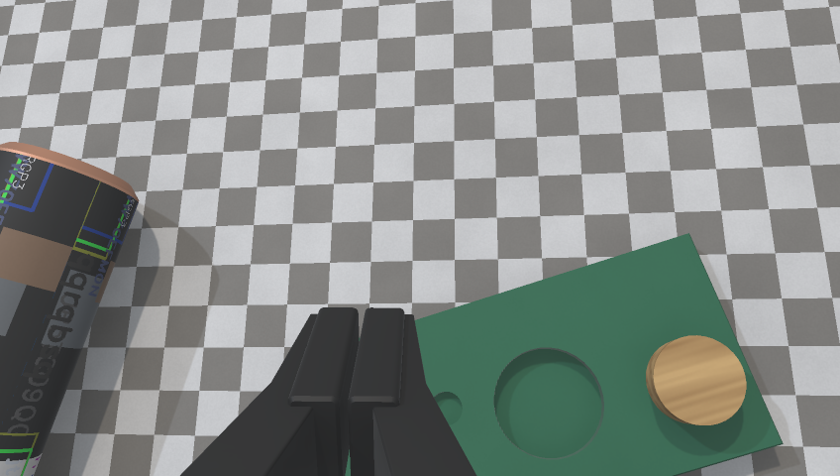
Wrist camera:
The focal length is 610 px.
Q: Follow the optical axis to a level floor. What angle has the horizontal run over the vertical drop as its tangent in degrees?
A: about 17 deg
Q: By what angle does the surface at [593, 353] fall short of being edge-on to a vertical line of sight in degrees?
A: about 90 deg
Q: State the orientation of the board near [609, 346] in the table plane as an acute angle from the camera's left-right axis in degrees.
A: about 17 deg
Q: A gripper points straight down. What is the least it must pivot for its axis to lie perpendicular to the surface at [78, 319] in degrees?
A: about 87 deg
